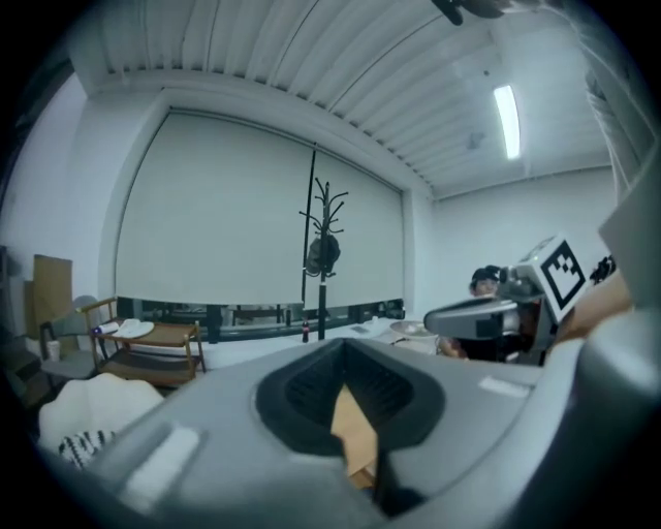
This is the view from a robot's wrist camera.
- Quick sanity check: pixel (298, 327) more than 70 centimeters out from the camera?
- yes
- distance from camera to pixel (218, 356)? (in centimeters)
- about 89.4 centimeters
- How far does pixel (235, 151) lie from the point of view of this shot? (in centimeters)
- about 113.6 centimeters
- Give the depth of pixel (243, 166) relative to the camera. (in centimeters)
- about 118.4 centimeters
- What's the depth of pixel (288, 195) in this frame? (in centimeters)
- about 143.6 centimeters
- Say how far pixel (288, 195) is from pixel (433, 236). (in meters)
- about 2.685 meters
